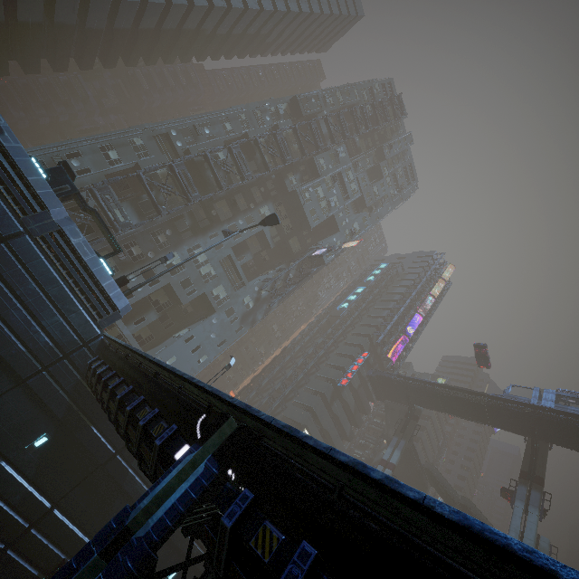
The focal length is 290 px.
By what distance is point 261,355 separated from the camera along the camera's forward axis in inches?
2721

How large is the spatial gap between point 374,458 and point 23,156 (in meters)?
63.7

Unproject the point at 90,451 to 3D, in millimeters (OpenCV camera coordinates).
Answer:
(-10471, 8524, 15195)

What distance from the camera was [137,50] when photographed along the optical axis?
124ft

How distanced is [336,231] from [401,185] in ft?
98.7

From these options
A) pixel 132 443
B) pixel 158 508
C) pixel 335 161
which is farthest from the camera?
pixel 335 161

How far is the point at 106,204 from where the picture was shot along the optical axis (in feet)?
85.4

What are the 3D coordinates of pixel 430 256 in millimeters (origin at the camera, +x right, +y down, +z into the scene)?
(35565, -8348, 73188)

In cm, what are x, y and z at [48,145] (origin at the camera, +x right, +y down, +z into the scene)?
(-2298, -1375, 2759)

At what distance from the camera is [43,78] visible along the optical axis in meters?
47.9

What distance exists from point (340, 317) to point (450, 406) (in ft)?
77.4

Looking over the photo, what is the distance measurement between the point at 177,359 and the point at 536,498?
4260cm

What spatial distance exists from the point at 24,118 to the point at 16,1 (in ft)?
95.4

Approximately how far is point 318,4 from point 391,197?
3674 centimetres

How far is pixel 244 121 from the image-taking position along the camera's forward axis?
39.0 meters

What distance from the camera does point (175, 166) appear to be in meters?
30.1

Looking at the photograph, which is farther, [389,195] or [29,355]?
[389,195]

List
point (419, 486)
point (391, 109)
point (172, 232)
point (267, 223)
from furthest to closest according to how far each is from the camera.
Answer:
1. point (391, 109)
2. point (419, 486)
3. point (172, 232)
4. point (267, 223)

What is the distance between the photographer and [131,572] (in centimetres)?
437

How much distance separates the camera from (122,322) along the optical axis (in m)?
28.9

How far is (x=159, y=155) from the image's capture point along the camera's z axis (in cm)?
3150

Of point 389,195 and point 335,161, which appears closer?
point 335,161

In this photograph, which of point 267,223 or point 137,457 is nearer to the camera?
point 137,457
